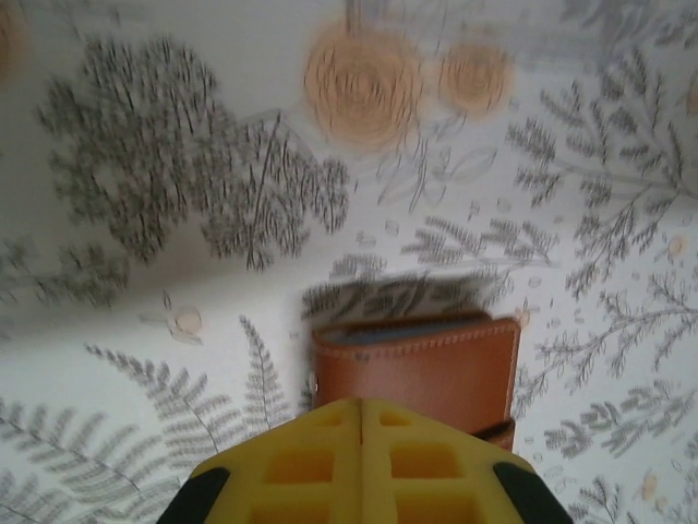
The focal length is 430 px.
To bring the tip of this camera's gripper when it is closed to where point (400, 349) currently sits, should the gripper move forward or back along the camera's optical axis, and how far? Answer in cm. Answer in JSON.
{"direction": "forward", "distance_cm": 3.9}

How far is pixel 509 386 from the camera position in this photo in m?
0.155

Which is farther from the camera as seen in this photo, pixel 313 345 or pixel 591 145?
pixel 591 145

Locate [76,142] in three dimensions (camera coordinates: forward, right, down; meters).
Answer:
(0.110, -0.072, -0.031)

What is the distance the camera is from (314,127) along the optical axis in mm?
131

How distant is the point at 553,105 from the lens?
16.3cm

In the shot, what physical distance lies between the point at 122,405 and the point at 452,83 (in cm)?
14.8

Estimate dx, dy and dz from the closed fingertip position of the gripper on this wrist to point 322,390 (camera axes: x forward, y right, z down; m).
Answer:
(0.041, -0.011, 0.006)

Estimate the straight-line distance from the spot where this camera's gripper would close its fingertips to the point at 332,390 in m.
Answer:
0.040

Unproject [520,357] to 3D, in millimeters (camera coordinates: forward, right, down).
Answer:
(180, 71, 40)

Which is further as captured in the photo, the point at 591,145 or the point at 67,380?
the point at 591,145

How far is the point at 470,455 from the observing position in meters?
0.065

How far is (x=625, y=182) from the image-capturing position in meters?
0.184

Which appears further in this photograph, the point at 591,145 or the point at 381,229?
the point at 591,145

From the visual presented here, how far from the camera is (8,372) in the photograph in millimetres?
114

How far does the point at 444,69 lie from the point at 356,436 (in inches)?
4.83

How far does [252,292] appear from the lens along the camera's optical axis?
0.439 ft

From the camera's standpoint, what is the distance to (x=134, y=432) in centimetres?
12.8

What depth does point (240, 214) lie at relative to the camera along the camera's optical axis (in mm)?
128

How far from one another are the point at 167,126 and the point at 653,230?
209 mm

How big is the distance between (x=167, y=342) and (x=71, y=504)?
0.056m

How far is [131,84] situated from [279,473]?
0.103 metres

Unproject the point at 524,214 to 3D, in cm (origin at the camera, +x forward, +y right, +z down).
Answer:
(16.7, 6.8, -1.9)

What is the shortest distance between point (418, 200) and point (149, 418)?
0.112 m

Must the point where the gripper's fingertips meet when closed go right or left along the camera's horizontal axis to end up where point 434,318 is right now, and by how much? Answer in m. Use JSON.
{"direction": "right", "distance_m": 0.029}

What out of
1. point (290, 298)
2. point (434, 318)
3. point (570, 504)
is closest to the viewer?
point (290, 298)

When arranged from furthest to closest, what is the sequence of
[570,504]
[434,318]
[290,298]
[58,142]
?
[570,504], [434,318], [290,298], [58,142]
